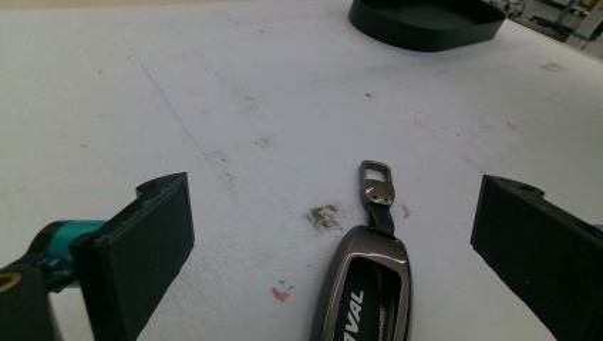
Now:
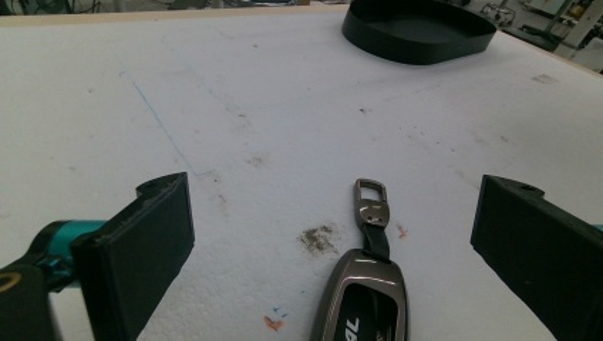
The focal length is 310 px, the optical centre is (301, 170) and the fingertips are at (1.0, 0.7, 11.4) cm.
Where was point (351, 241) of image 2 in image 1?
[356, 219]
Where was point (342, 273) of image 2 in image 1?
[346, 249]
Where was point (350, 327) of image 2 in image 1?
[355, 299]
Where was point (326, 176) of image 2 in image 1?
[332, 158]
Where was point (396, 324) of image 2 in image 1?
[399, 297]
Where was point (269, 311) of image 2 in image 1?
[276, 283]
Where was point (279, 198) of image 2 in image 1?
[285, 177]
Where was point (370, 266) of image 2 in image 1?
[375, 242]
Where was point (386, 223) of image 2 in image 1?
[391, 203]
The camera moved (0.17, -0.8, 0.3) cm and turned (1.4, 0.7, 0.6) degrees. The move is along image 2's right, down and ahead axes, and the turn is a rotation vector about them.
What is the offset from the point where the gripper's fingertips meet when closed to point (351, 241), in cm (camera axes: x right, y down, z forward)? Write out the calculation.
Same point in image 1: (356, 219)
Lens distortion: small
Without the rotation = (356, 219) rotated by (-1.4, -0.7, -0.6) degrees = (353, 226)
Shift in y = 226 - 241 = -15 px
Pixels from centre = 226 - 170 = 56 px
Depth = (focal length · move down - pixels from centre · move ahead) / shift = (310 · (-0.8) - 56 · 0.3) / (-15) = (-248 - 16.8) / (-15) = -264.8 / (-15) = 17.7 cm
Right of the camera = (x - centre x) · depth / focal length = (351 - 301) · 17.7 / 310 = 2.9 cm
Down from the camera = (y - centre y) · depth / focal length = (241 - 170) · 17.7 / 310 = 4.1 cm
From the fingertips = (right, down, depth) - fingertips = (2.9, 4.1, 17.7) - (1.0, 0.7, 11.4) = (1.9, 3.4, 6.3) cm
Between the fingers? no
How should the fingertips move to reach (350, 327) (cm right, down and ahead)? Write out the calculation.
Same point in image 1: (355, 299)
Lens distortion: small
Without the rotation = (355, 299) rotated by (-1.4, -0.7, -0.6) degrees = (353, 307)
Shift in y = 307 - 327 = -20 px
Pixels from centre = 307 - 170 = 137 px
Depth = (focal length · move down - pixels from centre · move ahead) / shift = (310 · (-0.8) - 137 · 0.3) / (-20) = (-248 - 41.1) / (-20) = -289.1 / (-20) = 14.5 cm
Right of the camera = (x - centre x) · depth / focal length = (350 - 301) · 14.5 / 310 = 2.3 cm
Down from the camera = (y - centre y) · depth / focal length = (327 - 170) · 14.5 / 310 = 7.3 cm
From the fingertips = (right, down, depth) - fingertips = (2.3, 7.3, 14.5) - (1.0, 0.7, 11.4) = (1.3, 6.6, 3.1) cm
Between the fingers? no
